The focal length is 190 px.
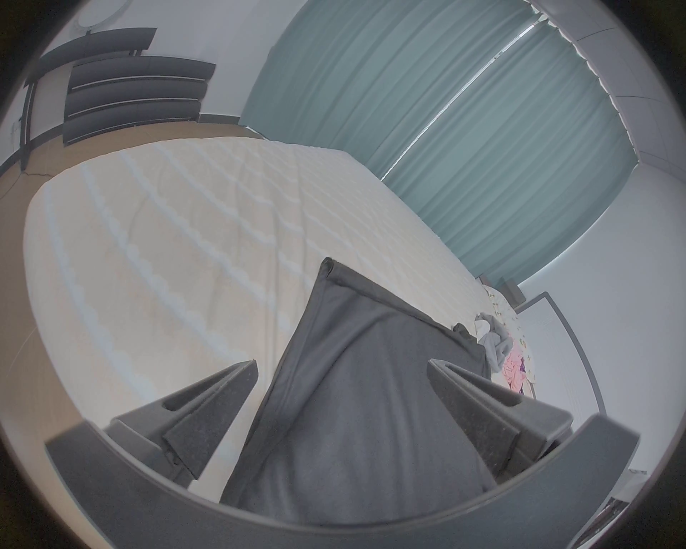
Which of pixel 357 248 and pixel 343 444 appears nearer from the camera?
pixel 343 444

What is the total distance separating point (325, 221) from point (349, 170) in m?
0.61

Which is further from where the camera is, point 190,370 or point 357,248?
point 357,248

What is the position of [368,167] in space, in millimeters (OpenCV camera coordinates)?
(218, -910, 1435)

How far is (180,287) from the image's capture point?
157 millimetres

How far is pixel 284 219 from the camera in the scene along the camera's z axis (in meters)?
0.33

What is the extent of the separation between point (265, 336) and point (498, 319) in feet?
4.78

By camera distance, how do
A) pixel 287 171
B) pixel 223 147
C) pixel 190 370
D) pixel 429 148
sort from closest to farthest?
pixel 190 370, pixel 223 147, pixel 287 171, pixel 429 148

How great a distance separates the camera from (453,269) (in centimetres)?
96.1

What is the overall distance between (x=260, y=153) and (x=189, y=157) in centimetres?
21.1

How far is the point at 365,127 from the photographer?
127.4cm

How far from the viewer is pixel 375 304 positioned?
0.33m

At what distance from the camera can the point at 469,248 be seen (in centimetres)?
149.6

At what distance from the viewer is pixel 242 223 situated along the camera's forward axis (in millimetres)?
259

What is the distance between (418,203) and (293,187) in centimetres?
132.0

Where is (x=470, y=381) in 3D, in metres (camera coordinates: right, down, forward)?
(0.055, 0.046, 0.063)

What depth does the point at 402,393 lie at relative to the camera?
0.800 ft

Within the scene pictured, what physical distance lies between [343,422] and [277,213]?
13.35 inches

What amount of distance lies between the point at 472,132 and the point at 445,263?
112.1 centimetres

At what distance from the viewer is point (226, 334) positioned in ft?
0.54

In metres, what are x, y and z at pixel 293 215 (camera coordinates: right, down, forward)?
(-0.097, -0.117, 0.348)

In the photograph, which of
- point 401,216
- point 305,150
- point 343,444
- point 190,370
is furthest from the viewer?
point 401,216

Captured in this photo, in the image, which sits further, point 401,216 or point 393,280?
point 401,216
